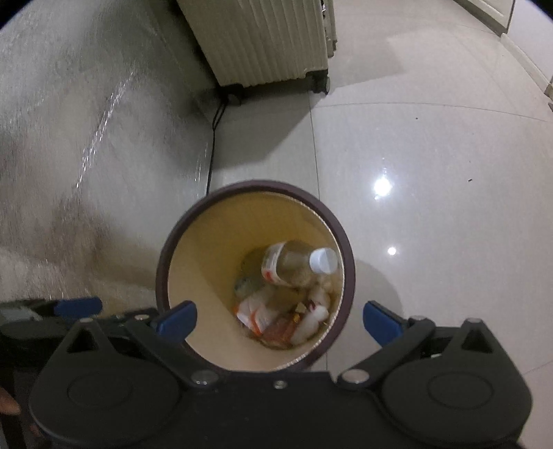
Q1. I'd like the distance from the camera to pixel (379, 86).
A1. About 67.6 cm.

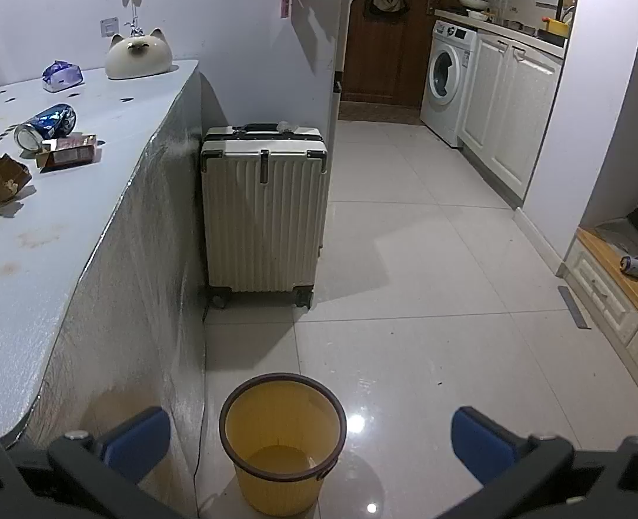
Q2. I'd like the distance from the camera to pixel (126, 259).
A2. About 48.5 cm.

